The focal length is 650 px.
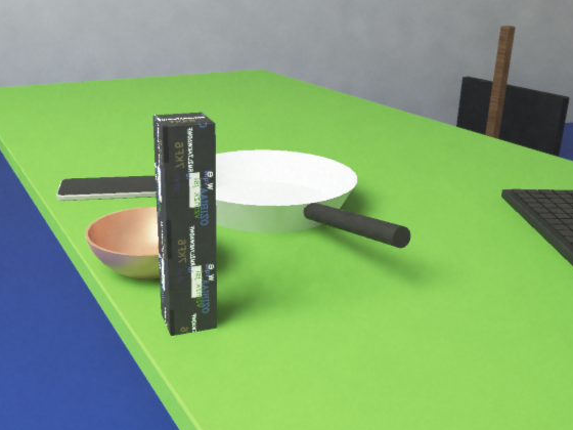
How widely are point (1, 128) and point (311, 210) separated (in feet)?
2.536

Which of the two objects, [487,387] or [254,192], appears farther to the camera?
[254,192]

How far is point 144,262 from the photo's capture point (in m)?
0.630

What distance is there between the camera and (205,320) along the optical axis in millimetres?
582

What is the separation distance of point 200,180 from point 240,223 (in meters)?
0.265

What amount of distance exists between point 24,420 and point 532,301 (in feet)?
4.401

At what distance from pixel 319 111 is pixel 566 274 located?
0.836 metres

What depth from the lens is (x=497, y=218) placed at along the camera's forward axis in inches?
34.37

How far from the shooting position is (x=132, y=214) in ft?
2.429

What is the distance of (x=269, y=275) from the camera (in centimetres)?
69.3

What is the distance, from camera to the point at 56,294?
2168mm

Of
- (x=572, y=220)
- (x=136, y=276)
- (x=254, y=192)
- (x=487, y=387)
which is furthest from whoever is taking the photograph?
(x=254, y=192)

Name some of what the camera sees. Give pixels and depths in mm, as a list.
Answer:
- pan [292, 186]: 956 mm
- phone [106, 187]: 914 mm
- box [186, 220]: 541 mm

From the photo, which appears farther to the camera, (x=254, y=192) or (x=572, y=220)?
(x=254, y=192)

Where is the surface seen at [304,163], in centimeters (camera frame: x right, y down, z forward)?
(2.6, -7.7, 96.9)

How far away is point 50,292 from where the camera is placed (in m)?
2.180

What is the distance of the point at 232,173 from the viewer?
37.93 inches

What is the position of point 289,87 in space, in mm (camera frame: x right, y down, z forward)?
(6, -339, 1732)
